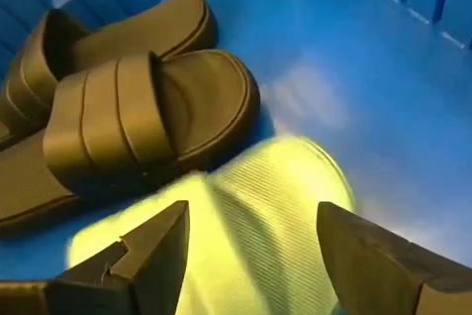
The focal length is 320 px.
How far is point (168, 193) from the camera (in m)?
0.16
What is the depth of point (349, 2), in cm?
25.3
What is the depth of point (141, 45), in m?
0.28
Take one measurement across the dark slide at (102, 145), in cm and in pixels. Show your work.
True size ≈ 9.3 cm
Edge pixels: (80, 72), (119, 198)
Size in pixels = √((119 - 80)² + (198 - 72)²) = 132 px
